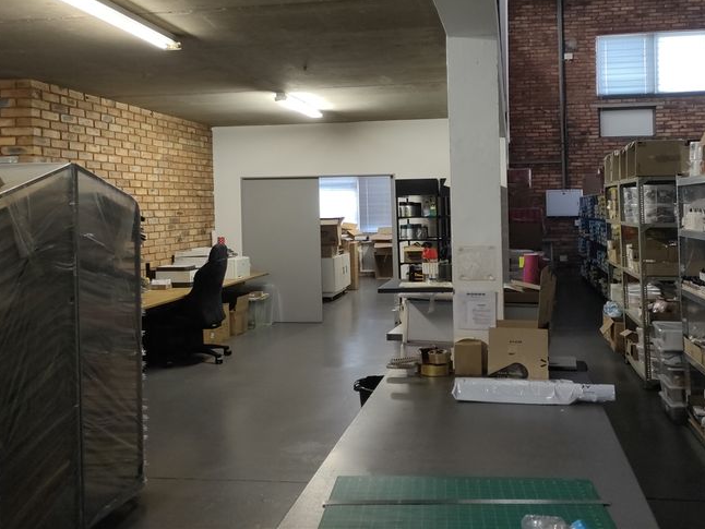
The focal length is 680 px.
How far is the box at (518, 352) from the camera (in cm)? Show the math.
Edges: (486, 350), (549, 350)
True size ~ 23.5 cm
Size in the image = 549 - 486 = 63 px
Depth = focal length * true size / size in the image = 680 * 23.5 / 63 = 253.7 cm
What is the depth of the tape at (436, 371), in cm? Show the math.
Edges: (419, 370), (450, 371)
True size ~ 12.0 cm
Size in the image = sqrt((450 - 419)**2 + (371 - 370)**2) = 31 px
Depth = focal length * true size / size in the image = 680 * 12.0 / 31 = 263.2 cm
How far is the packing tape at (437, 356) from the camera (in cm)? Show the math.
Edges: (426, 356), (451, 356)
True size ~ 9.4 cm
Size in the image = 451 - 426 = 25 px
Depth = focal length * true size / size in the image = 680 * 9.4 / 25 = 255.7 cm
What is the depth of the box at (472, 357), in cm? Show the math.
Edges: (470, 338), (470, 376)
True size ~ 14.9 cm
Size in the image = 376 - 338 = 38 px
Depth = focal length * true size / size in the image = 680 * 14.9 / 38 = 266.6 cm
